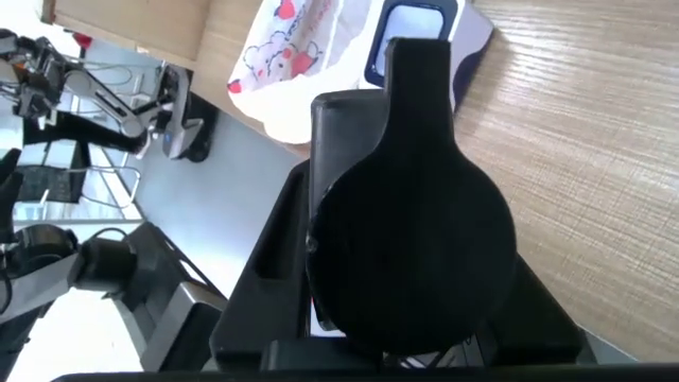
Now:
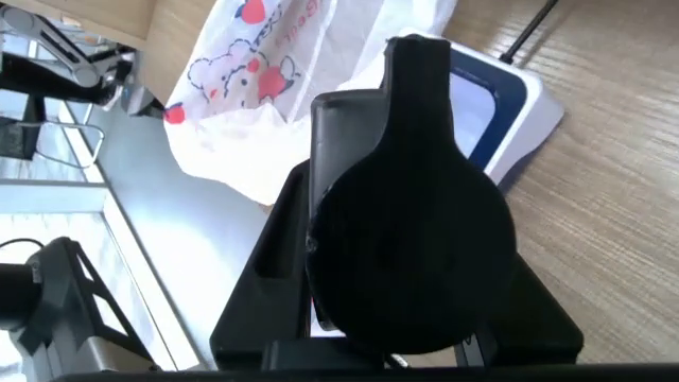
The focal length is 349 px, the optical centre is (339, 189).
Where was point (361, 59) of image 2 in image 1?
[363, 31]
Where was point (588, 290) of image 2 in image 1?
[522, 132]
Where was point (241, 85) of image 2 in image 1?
[279, 67]
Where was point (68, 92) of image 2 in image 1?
[109, 139]
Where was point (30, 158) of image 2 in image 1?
[76, 201]
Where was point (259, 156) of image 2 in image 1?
[300, 94]
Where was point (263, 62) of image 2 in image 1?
[293, 50]
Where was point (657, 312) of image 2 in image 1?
[560, 131]
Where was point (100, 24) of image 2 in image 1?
[162, 51]
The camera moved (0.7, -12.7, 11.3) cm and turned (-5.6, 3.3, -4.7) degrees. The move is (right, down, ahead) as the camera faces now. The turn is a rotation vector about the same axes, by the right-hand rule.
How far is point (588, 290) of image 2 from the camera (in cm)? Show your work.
In image 1: (522, 132)
Lens distortion: small
With the camera's turn undone = (522, 132) rotated by (5.6, -3.3, 4.7) degrees = (506, 113)
Disparity in y = 113 - 290 = -177 px
Pixels from centre = 113 - 189 = -76 px
Depth = (focal length * move down - pixels from centre * move ahead) / disparity = (349 * (-12.7) - (-76) * 11.3) / (-177) = (-4432.3 - (-858.8)) / (-177) = -3573.5 / (-177) = 20.2 cm
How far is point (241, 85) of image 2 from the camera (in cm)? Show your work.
In image 1: (279, 67)
Lens distortion: small
With the camera's turn undone = (279, 67) rotated by (5.6, -3.3, 4.7) degrees = (267, 20)
Disparity in y = 20 - 85 = -65 px
Pixels from centre = 20 - 189 = -169 px
Depth = (focal length * move down - pixels from centre * move ahead) / disparity = (349 * (-12.7) - (-169) * 11.3) / (-65) = (-4432.3 - (-1909.7)) / (-65) = -2522.6 / (-65) = 38.8 cm
